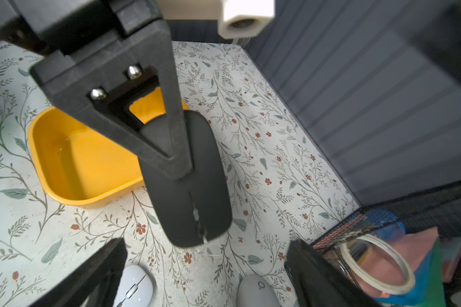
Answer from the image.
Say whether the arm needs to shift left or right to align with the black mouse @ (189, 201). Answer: left
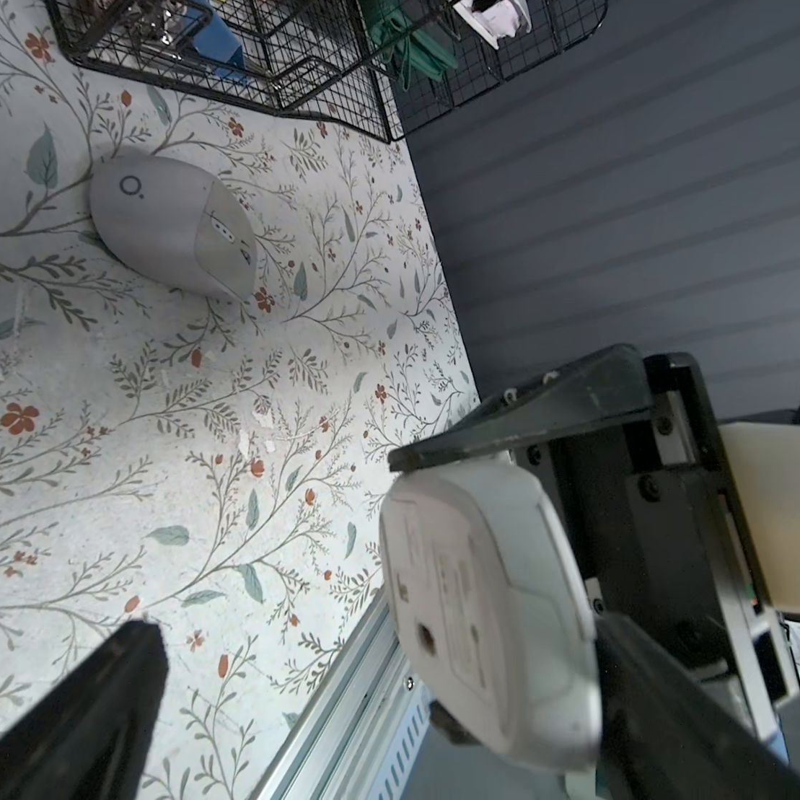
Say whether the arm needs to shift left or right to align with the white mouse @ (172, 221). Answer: left
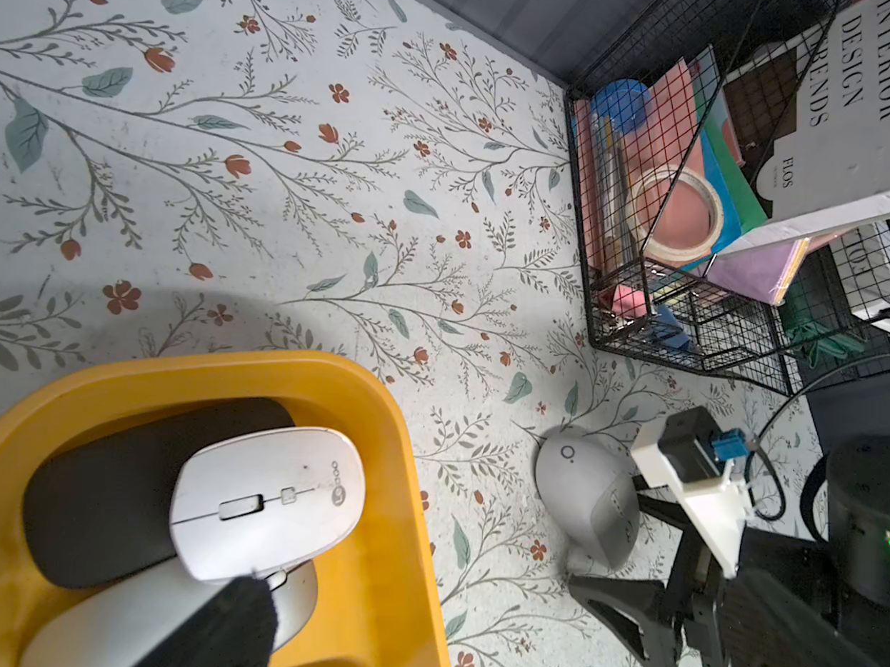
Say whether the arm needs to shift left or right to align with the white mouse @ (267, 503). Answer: left
